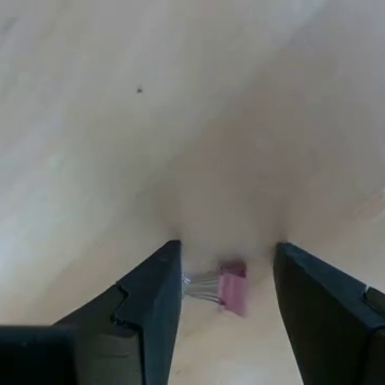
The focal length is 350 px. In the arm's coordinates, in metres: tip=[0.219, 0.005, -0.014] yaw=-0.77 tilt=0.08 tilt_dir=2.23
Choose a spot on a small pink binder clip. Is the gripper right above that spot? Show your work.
Small pink binder clip: at (229, 288)
Where the gripper would land: (218, 246)
Offset right in the picture ≈ 0.004 m
Offset up in the picture ≈ -0.016 m
Picture right, in the arm's axes = (cos(yaw), sin(yaw)) = (cos(-0.77), sin(-0.77)) = (0.718, -0.696)
Picture up, in the arm's axes = (-sin(yaw), cos(yaw)) = (0.696, 0.718)
Move = offset right × picture right + offset up × picture up = 0.004 × (0.718, -0.696) + (-0.016) × (0.696, 0.718) = (-0.008, -0.014) m
Goal = tip + move = (0.219, 0.005) + (-0.008, -0.014) = (0.211, -0.009) m
Distance to move = √((-0.008)² + (-0.014)²) = 0.016 m
Lined up (within 0.02 m)? 0.016 < 0.02, so yes
